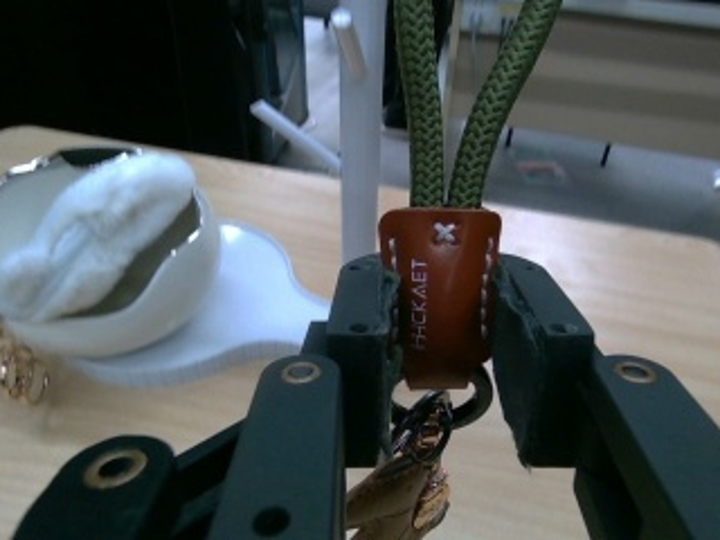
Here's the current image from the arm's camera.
If this photo were mirrored by mistake, on which side of the white fur would the orange tag at (437, 241) appear, left or right?
left

If this photo were rotated 90 degrees counterclockwise, would the white fur be below or above the orange tag at (437, 241)?
below

Which side border of the image, right or left, has less space between it and the bowl at (154, 300)?
left

